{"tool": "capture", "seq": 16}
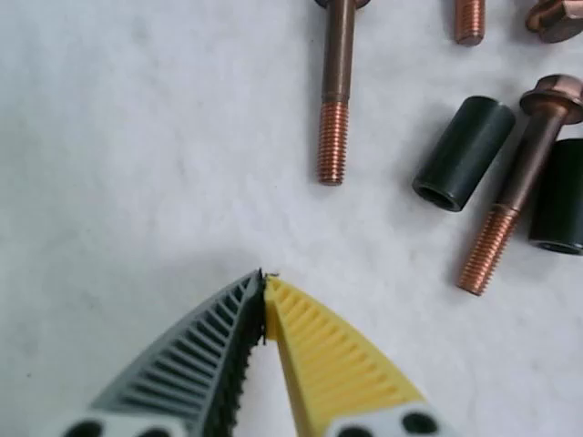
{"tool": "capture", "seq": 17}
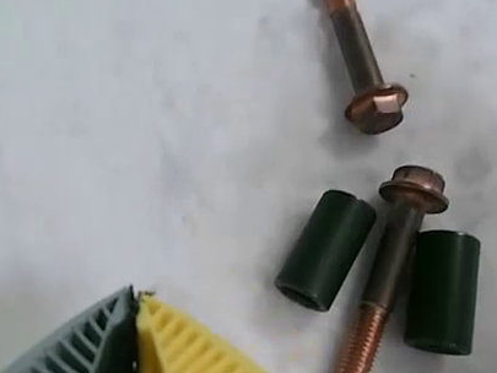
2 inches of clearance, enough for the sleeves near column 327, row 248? yes
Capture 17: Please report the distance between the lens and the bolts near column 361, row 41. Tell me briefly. 7.6 inches or so.
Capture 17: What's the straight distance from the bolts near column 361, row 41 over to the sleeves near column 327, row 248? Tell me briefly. About 3.1 inches apart.
